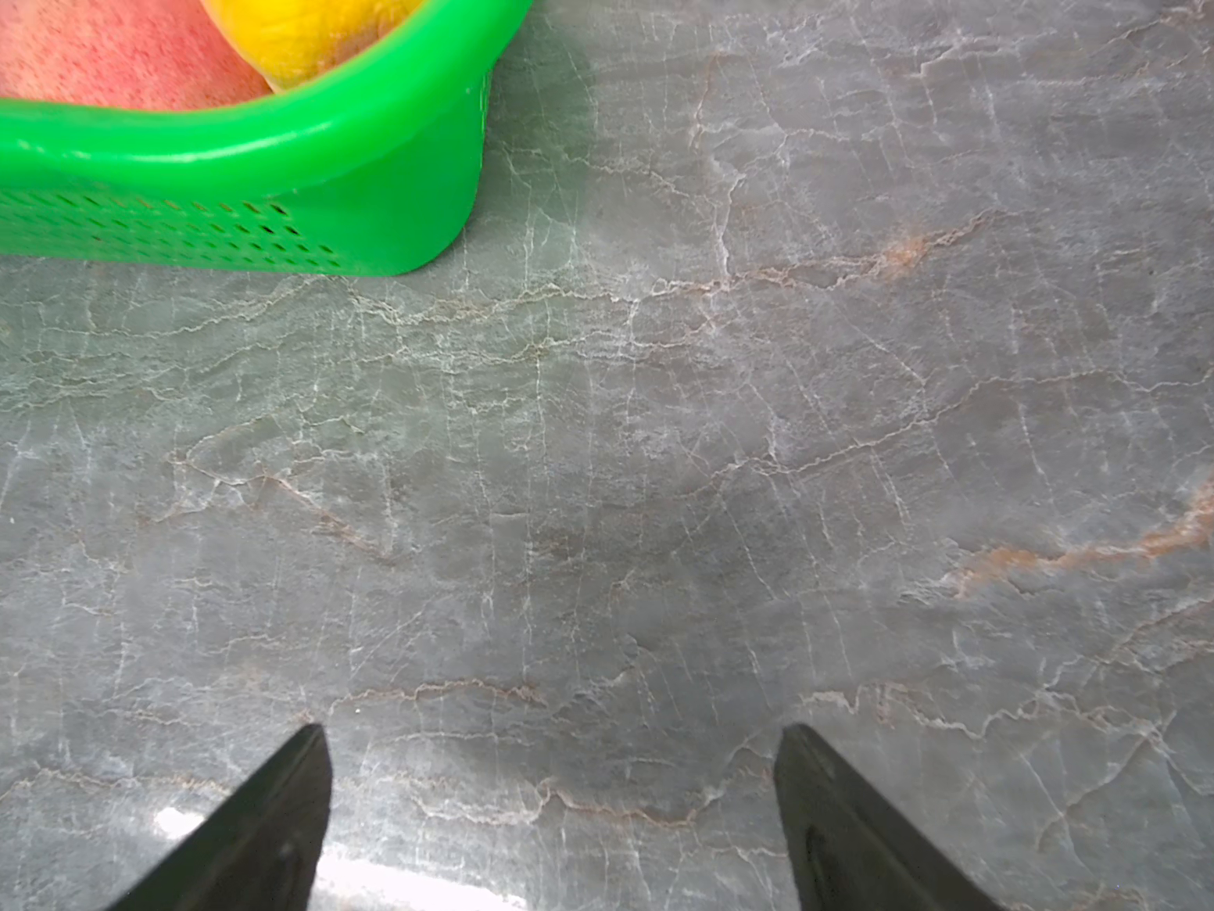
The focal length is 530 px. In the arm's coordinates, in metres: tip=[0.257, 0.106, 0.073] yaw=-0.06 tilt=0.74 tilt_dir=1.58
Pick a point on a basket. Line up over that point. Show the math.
Basket: at (325, 177)
Going straight down, the gripper lands at: (562, 705)
Gap right in the picture: about -0.043 m
Gap up in the picture: about 0.100 m
Picture right, in the arm's axes = (cos(yaw), sin(yaw)) = (cos(-0.06), sin(-0.06)) = (0.998, -0.060)
Picture up, in the arm's axes = (-sin(yaw), cos(yaw)) = (0.060, 0.998)
Move = gap right * picture right + gap up * picture up = -0.043 * (0.998, -0.060) + 0.100 * (0.060, 0.998) = (-0.037, 0.102) m
New position = tip + move = (0.257, 0.106) + (-0.037, 0.102) = (0.220, 0.208) m
Distance to move = sqrt((-0.037)^2 + 0.102^2) = 0.109 m
Lined up before moving (within 0.02 m)? 0.109 >= 0.02, so no
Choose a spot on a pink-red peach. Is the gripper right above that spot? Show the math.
Pink-red peach: at (111, 53)
Going straight down, the gripper lands at: (562, 705)
Gap right in the picture: about -0.110 m
Gap up in the picture: about 0.149 m
Picture right, in the arm's axes = (cos(yaw), sin(yaw)) = (cos(-0.06), sin(-0.06)) = (0.998, -0.060)
Picture up, in the arm's axes = (-sin(yaw), cos(yaw)) = (0.060, 0.998)
Move = gap right * picture right + gap up * picture up = -0.110 * (0.998, -0.060) + 0.149 * (0.060, 0.998) = (-0.101, 0.155) m
New position = tip + move = (0.257, 0.106) + (-0.101, 0.155) = (0.156, 0.261) m
Distance to move = sqrt((-0.101)^2 + 0.155^2) = 0.185 m
Lined up (within 0.02 m)? 0.185 >= 0.02, so no
